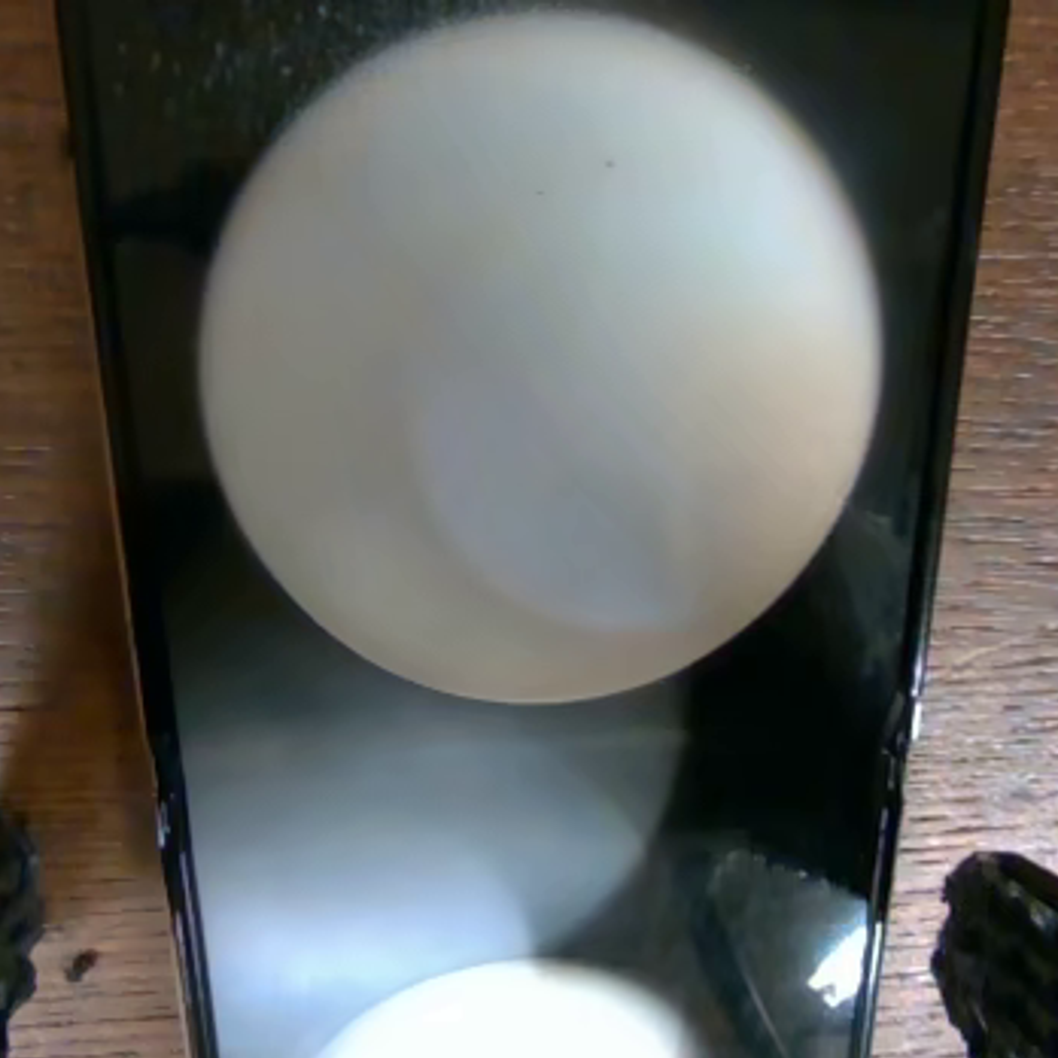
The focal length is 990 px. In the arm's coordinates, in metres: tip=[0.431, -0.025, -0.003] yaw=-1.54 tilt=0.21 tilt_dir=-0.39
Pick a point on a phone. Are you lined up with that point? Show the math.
Phone: pixel (633, 837)
Where the gripper would land: (496, 883)
Error right in the image ≈ 0.013 m
Error up in the image ≈ 0.005 m
Image right, in the arm's axes = (cos(yaw), sin(yaw)) = (cos(-1.54), sin(-1.54)) = (0.031, -1.000)
Image up, in the arm's axes = (-sin(yaw), cos(yaw)) = (1.000, 0.031)
Move = error right · image right + error up · image up = 0.013 · (0.031, -1.000) + 0.005 · (1.000, 0.031) = (0.005, -0.013) m
Goal = tip + move = (0.431, -0.025) + (0.005, -0.013) = (0.436, -0.038) m
Distance to move = √(0.005² + (-0.013)²) = 0.014 m
Lined up (within 0.02 m)? 0.014 < 0.02, so yes
